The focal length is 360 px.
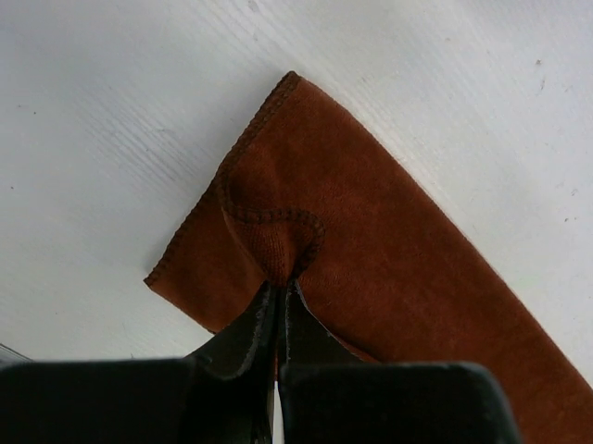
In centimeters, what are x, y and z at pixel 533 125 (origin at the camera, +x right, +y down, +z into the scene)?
(13.3, -5.8, 20.6)

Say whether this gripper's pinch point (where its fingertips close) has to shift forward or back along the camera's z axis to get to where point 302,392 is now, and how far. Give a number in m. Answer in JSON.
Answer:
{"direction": "back", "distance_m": 0.116}

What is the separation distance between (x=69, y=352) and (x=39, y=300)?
0.04m

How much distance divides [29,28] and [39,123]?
0.04m

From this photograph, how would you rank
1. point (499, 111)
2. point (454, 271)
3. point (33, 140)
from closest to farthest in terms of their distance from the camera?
point (33, 140) → point (499, 111) → point (454, 271)

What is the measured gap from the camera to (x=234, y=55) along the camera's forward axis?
0.17 meters

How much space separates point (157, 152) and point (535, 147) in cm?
21.3

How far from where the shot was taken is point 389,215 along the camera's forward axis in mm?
204

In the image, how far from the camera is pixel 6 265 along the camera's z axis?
7.46 inches

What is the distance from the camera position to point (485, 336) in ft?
0.81

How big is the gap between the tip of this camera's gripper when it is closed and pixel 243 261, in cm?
6.2

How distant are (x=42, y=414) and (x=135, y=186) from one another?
0.17 metres

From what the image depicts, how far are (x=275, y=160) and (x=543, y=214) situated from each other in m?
0.17

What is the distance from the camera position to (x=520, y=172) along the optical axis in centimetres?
21.5

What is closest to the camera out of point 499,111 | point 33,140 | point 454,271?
point 33,140

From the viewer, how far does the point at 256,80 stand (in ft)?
0.58

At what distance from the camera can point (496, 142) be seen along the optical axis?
20.6 cm

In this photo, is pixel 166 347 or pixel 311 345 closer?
pixel 311 345

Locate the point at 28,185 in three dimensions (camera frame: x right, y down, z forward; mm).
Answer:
(-137, -20, 178)

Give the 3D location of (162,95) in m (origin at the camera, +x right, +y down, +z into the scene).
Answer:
(-0.068, -0.063, 0.174)

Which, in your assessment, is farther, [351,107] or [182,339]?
[182,339]

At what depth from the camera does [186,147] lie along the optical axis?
0.18m

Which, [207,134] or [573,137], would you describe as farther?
[573,137]

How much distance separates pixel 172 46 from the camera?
168 millimetres

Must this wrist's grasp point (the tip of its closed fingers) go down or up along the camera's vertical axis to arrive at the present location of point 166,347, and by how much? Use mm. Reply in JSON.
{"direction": "down", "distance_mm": 50}

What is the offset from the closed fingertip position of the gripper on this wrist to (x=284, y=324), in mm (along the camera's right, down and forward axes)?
(3, 2, -51)

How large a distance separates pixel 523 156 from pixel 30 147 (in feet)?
0.87
